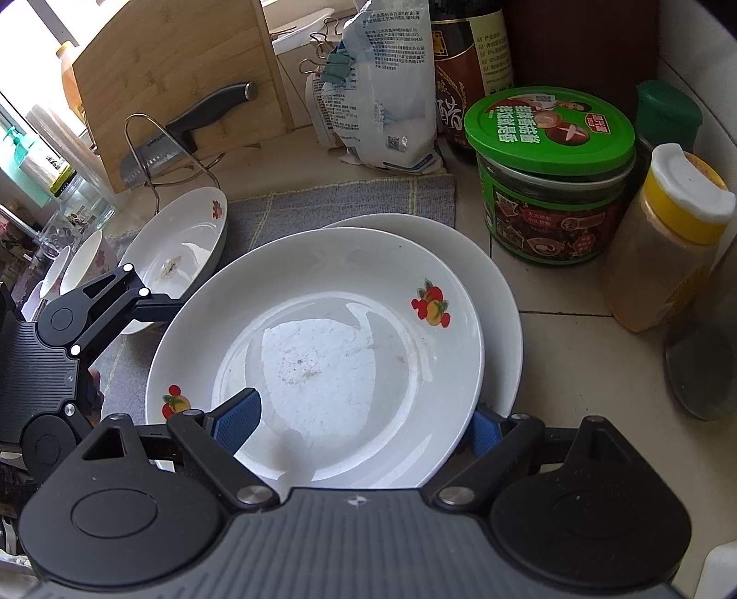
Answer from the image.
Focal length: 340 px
[request] Please tell me the depth of the spot at (458, 33) as seen from the camera. Tell me briefly.
[reply] The camera is 15.5 centimeters from the spot at (458, 33).
[request] Please compute the straight-line distance between the spot at (310, 103) and the spot at (458, 33). Tell me briefly.
[reply] About 18.0 centimeters.
[request] Of the two, the spot at (407, 121) and the spot at (81, 460), which one is farther back? Tell me briefly.
[reply] The spot at (407, 121), it's more distant.
[request] How far would I have to move to get from the spot at (81, 460) to the spot at (183, 266) in a straight line? Tell me briefly.
[reply] 30.8 centimeters
[request] So how far away from us is the spot at (179, 56) in this picture? Tell me briefly.
[reply] I'd say 25.1 centimeters.
[request] Find the depth of the spot at (310, 103). Tell me briefly.
[reply] It's 29.3 centimeters away.
[request] Find out if the spot at (183, 266) is farther than 65 centimeters from the camera
(yes/no)
[reply] no
